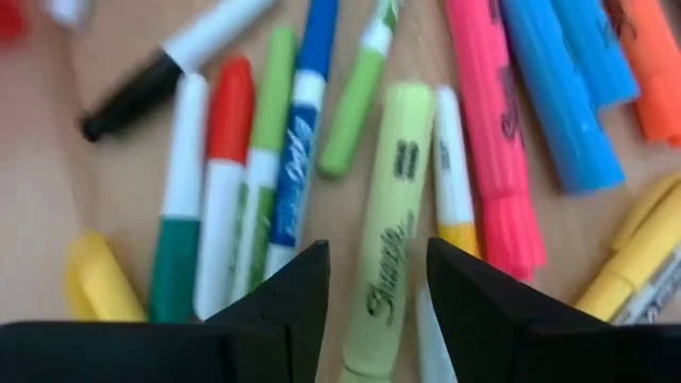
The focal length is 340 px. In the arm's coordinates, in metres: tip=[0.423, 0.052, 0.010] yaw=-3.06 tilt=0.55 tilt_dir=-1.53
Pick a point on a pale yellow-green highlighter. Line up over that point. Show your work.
Pale yellow-green highlighter: at (388, 234)
Going straight down, the gripper lands at: (374, 251)
Gap right in the image ≈ 0.005 m
Gap up in the image ≈ 0.006 m
Image right, in the arm's axes = (cos(yaw), sin(yaw)) = (cos(-3.06), sin(-3.06)) = (-0.997, -0.082)
Image up, in the arm's axes = (-sin(yaw), cos(yaw)) = (0.082, -0.997)
Move = gap right × image right + gap up × image up = 0.005 × (-0.997, -0.082) + 0.006 × (0.082, -0.997) = (-0.004, -0.006) m
Goal = tip + move = (0.423, 0.052) + (-0.004, -0.006) = (0.419, 0.046) m
Length of the move = √((-0.004)² + (-0.006)²) = 0.007 m
Lined up before the move (within 0.02 m)? 0.007 < 0.02, so yes
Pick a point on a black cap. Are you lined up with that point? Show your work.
Black cap: at (169, 64)
Going straight down, the gripper lands at: (374, 251)
Gap right in the image ≈ -0.071 m
Gap up in the image ≈ 0.064 m
Image right, in the arm's axes = (cos(yaw), sin(yaw)) = (cos(-3.06), sin(-3.06)) = (-0.997, -0.082)
Image up, in the arm's axes = (-sin(yaw), cos(yaw)) = (0.082, -0.997)
Move = gap right × image right + gap up × image up = -0.071 × (-0.997, -0.082) + 0.064 × (0.082, -0.997) = (0.076, -0.058) m
Goal = tip + move = (0.423, 0.052) + (0.076, -0.058) = (0.499, -0.006) m
Length of the move = √(0.076² + (-0.058)²) = 0.096 m
Lined up (within 0.02 m)? 0.096 ≥ 0.02, so no
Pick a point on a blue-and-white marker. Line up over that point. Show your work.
Blue-and-white marker: at (303, 138)
Going straight down, the gripper lands at: (374, 251)
Gap right in the image ≈ -0.024 m
Gap up in the image ≈ 0.039 m
Image right, in the arm's axes = (cos(yaw), sin(yaw)) = (cos(-3.06), sin(-3.06)) = (-0.997, -0.082)
Image up, in the arm's axes = (-sin(yaw), cos(yaw)) = (0.082, -0.997)
Move = gap right × image right + gap up × image up = -0.024 × (-0.997, -0.082) + 0.039 × (0.082, -0.997) = (0.027, -0.037) m
Goal = tip + move = (0.423, 0.052) + (0.027, -0.037) = (0.450, 0.015) m
Length of the move = √(0.027² + (-0.037)²) = 0.046 m
Lined up before the move (within 0.02 m)? 0.046 ≥ 0.02, so no
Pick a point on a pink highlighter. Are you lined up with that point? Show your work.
Pink highlighter: at (490, 127)
Going straight down, the gripper lands at: (374, 251)
Gap right in the image ≈ 0.042 m
Gap up in the image ≈ 0.043 m
Image right, in the arm's axes = (cos(yaw), sin(yaw)) = (cos(-3.06), sin(-3.06)) = (-0.997, -0.082)
Image up, in the arm's axes = (-sin(yaw), cos(yaw)) = (0.082, -0.997)
Move = gap right × image right + gap up × image up = 0.042 × (-0.997, -0.082) + 0.043 × (0.082, -0.997) = (-0.038, -0.046) m
Goal = tip + move = (0.423, 0.052) + (-0.038, -0.046) = (0.385, 0.006) m
Length of the move = √((-0.038)² + (-0.046)²) = 0.060 m
Lined up (within 0.02 m)? 0.060 ≥ 0.02, so no
